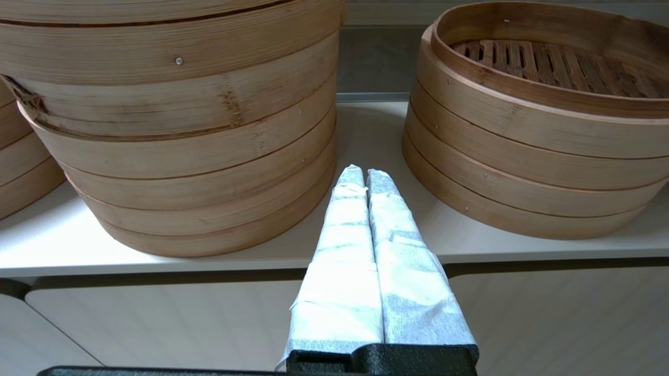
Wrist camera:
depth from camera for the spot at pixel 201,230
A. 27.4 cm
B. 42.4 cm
A
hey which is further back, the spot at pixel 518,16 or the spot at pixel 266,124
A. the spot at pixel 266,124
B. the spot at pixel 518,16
B
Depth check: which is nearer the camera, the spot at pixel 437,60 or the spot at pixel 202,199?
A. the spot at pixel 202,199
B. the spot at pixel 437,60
A
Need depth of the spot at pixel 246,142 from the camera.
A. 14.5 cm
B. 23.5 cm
B
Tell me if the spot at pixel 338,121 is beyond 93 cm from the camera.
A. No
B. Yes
A
